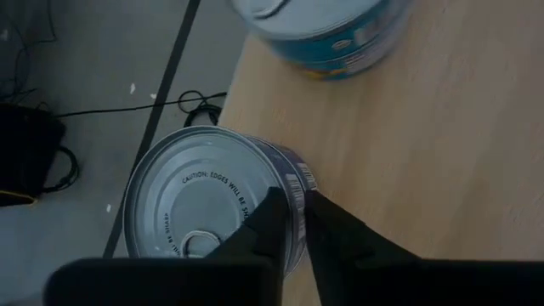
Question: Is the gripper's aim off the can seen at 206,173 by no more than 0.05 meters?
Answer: Yes.

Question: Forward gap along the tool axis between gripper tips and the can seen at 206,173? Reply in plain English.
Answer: The forward offset of the can seen at 206,173 from the gripper's fingertips along the gripper's pointing direction is 7 millimeters.

